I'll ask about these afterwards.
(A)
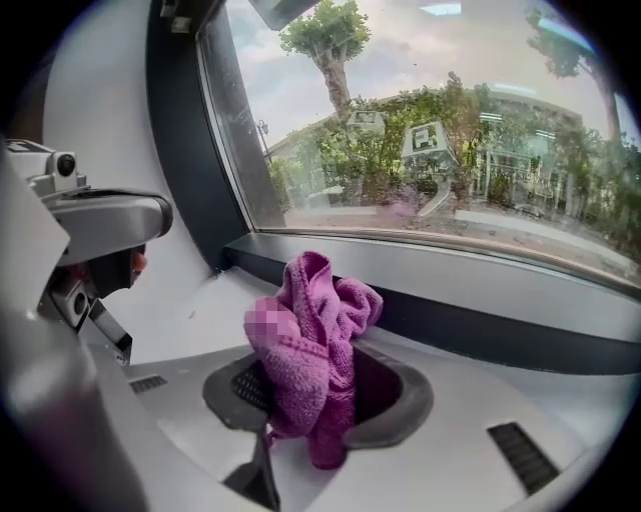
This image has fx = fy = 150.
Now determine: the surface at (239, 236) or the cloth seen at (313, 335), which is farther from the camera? the surface at (239, 236)
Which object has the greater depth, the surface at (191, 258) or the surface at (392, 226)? the surface at (191, 258)
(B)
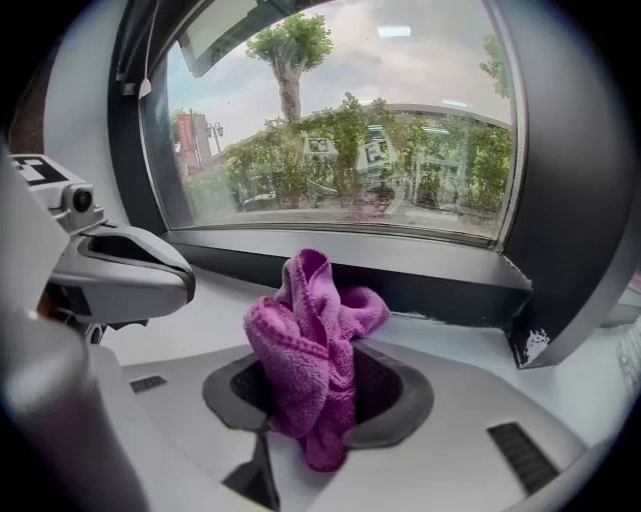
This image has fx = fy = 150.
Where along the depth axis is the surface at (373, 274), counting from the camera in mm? 115 millimeters
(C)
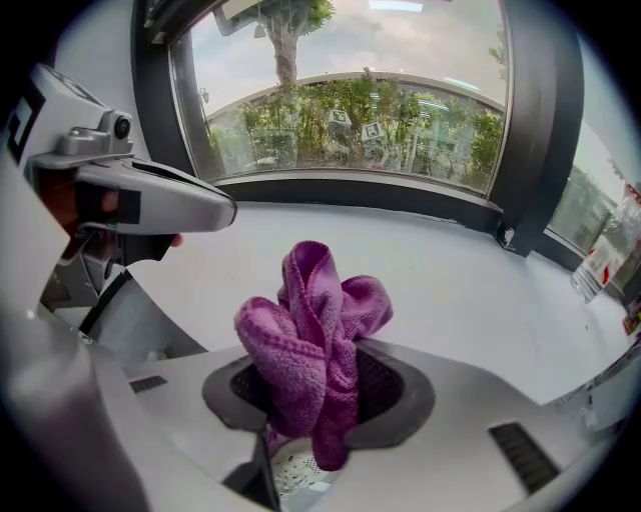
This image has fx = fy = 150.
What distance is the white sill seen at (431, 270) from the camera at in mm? 162 millimeters
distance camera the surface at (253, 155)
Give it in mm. 360 millimeters
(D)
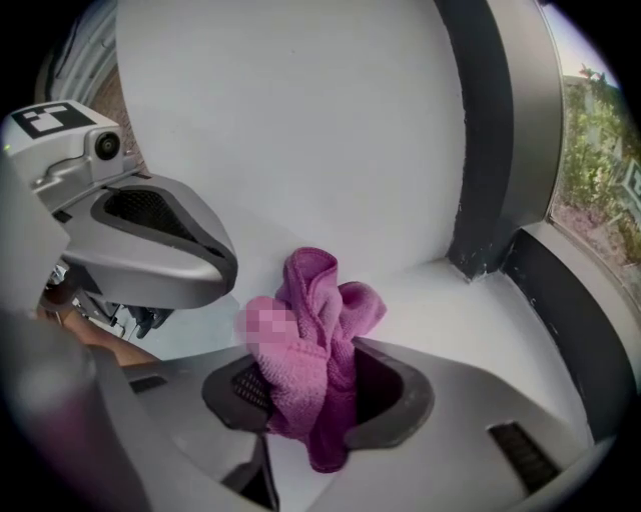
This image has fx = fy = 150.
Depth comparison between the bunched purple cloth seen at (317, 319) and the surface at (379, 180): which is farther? the surface at (379, 180)
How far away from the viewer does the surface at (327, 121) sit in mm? 75 millimeters
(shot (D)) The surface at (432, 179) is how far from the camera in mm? 95 millimeters
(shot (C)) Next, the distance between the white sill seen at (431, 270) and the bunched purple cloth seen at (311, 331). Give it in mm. 168 millimeters
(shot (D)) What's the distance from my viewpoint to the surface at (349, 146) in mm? 85 millimeters
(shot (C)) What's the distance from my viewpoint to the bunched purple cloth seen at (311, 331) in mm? 72 millimeters
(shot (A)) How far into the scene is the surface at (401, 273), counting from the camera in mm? 96 millimeters
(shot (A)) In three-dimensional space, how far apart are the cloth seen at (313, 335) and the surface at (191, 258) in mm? 352 millimeters
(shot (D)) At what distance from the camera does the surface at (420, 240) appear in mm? 129 millimeters
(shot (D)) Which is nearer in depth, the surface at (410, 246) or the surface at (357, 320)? the surface at (357, 320)
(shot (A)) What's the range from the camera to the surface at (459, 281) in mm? 72 millimeters
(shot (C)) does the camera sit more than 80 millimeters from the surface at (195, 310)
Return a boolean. true
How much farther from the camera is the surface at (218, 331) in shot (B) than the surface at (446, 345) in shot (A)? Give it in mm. 55 millimeters
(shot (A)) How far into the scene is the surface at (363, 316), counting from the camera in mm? 93 millimeters
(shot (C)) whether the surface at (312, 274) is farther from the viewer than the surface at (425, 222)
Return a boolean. false
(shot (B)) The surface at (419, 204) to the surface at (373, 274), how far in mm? 111 millimeters
